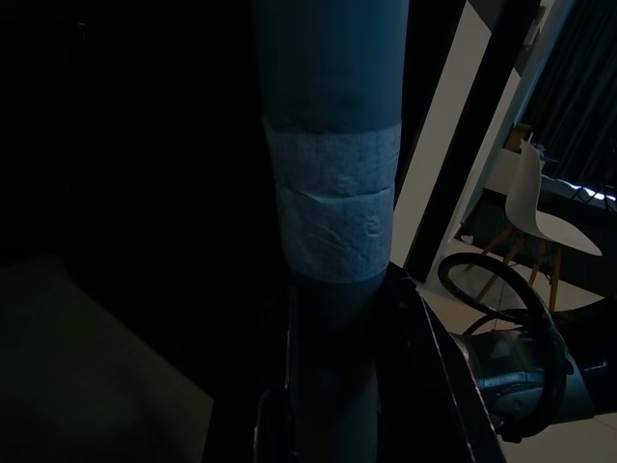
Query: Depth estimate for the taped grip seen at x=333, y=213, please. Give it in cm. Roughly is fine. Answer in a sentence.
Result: The taped grip seen at x=333, y=213 sits about 7 cm away.
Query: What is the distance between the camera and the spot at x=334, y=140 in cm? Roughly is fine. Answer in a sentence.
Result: The depth is 7 cm.
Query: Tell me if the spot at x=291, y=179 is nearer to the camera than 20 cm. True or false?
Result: true
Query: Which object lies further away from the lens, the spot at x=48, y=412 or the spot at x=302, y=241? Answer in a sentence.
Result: It would be the spot at x=48, y=412.
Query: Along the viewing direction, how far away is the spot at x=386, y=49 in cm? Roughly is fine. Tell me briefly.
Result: About 8 cm from the camera.
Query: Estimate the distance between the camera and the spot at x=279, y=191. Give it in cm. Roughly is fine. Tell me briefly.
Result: 8 cm from the camera.
